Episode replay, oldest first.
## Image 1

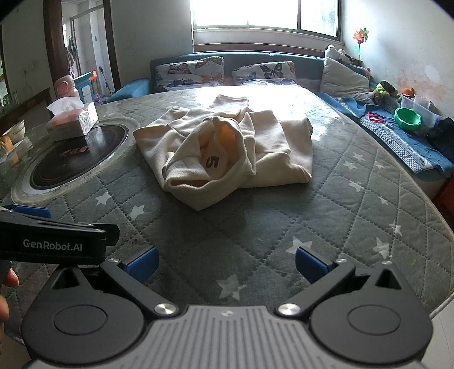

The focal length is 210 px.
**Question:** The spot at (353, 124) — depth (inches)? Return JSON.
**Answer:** {"result_in": 14.8}

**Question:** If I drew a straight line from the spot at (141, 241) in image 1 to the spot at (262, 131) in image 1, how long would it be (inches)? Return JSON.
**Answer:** {"result_in": 8.2}

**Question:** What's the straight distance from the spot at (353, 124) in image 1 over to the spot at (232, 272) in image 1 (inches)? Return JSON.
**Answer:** {"result_in": 16.0}

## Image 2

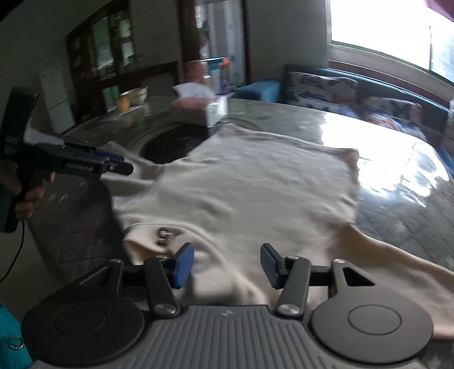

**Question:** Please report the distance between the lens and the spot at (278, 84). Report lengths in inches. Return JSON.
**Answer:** {"result_in": 62.4}

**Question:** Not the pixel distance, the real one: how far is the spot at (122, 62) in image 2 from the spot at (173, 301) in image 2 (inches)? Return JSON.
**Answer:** {"result_in": 130.2}

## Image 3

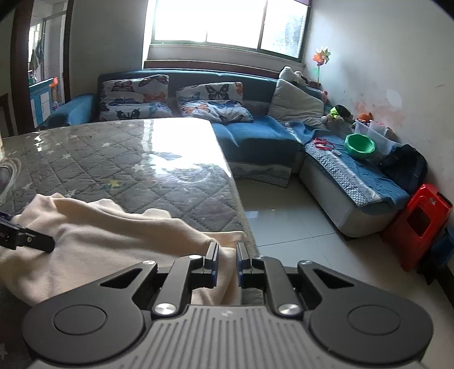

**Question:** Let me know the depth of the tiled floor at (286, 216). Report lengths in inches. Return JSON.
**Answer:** {"result_in": 52.4}

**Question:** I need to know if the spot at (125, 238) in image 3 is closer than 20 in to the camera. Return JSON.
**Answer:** {"result": true}

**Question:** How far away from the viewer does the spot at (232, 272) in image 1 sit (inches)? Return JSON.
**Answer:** {"result_in": 6.1}

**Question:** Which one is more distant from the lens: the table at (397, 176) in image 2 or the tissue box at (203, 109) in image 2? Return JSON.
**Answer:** {"result": "tissue box"}

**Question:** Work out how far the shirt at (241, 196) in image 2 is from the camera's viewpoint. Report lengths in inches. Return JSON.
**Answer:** {"result_in": 10.4}

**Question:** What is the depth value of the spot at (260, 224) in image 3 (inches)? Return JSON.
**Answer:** {"result_in": 49.0}

